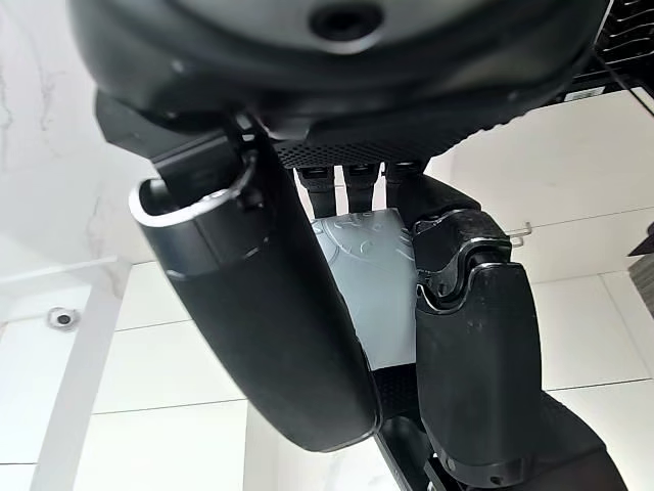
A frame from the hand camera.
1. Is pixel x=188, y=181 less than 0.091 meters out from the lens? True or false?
true
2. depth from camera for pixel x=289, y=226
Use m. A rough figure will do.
0.07 meters
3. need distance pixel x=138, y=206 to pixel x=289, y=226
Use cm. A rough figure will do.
3 centimeters
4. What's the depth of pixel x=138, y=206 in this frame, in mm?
59 millimeters
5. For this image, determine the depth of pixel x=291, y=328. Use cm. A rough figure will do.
7 centimeters
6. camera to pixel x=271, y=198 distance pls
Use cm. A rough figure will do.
6 centimeters
